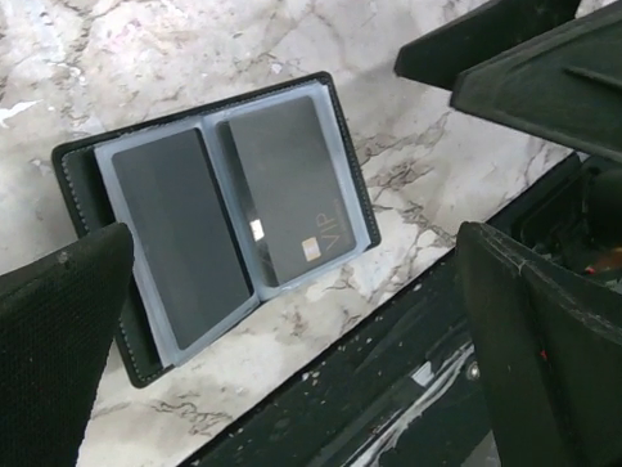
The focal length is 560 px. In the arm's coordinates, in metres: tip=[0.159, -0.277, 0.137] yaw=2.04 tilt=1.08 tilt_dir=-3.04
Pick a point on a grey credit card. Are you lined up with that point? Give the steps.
Grey credit card: pixel (273, 138)
Going straight down, the gripper lands at: (166, 228)
Error right in the picture ≈ 0.058 m
Error up in the picture ≈ 0.044 m
Picture right, in the arm's axes = (cos(yaw), sin(yaw)) = (cos(2.04), sin(2.04)) = (-0.452, 0.892)
Picture up, in the arm's axes = (-sin(yaw), cos(yaw)) = (-0.892, -0.452)
Move = error right · picture right + error up · picture up = 0.058 · (-0.452, 0.892) + 0.044 · (-0.892, -0.452) = (-0.065, 0.032) m
Target = tip + move = (0.159, -0.277) + (-0.065, 0.032) = (0.094, -0.245) m
Length of the move = √((-0.065)² + 0.032²) = 0.072 m
Lined up (within 0.02 m)? 0.072 ≥ 0.02, so no
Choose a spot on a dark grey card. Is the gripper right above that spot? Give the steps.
Dark grey card: pixel (162, 170)
Going straight down, the gripper lands at: (166, 228)
Error right in the picture ≈ -0.001 m
Error up in the picture ≈ 0.025 m
Picture right, in the arm's axes = (cos(yaw), sin(yaw)) = (cos(2.04), sin(2.04)) = (-0.452, 0.892)
Picture up, in the arm's axes = (-sin(yaw), cos(yaw)) = (-0.892, -0.452)
Move = error right · picture right + error up · picture up = -0.001 · (-0.452, 0.892) + 0.025 · (-0.892, -0.452) = (-0.022, -0.012) m
Target = tip + move = (0.159, -0.277) + (-0.022, -0.012) = (0.137, -0.289) m
Length of the move = √((-0.022)² + (-0.012)²) = 0.025 m
Lined up (within 0.02 m)? 0.025 ≥ 0.02, so no
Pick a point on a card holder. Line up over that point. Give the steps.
Card holder: pixel (76, 157)
Going straight down, the gripper lands at: (166, 228)
Error right in the picture ≈ -0.037 m
Error up in the picture ≈ 0.027 m
Picture right, in the arm's axes = (cos(yaw), sin(yaw)) = (cos(2.04), sin(2.04)) = (-0.452, 0.892)
Picture up, in the arm's axes = (-sin(yaw), cos(yaw)) = (-0.892, -0.452)
Move = error right · picture right + error up · picture up = -0.037 · (-0.452, 0.892) + 0.027 · (-0.892, -0.452) = (-0.007, -0.045) m
Target = tip + move = (0.159, -0.277) + (-0.007, -0.045) = (0.152, -0.322) m
Length of the move = √((-0.007)² + (-0.045)²) = 0.046 m
Lined up before moving (within 0.02 m)? 0.046 ≥ 0.02, so no
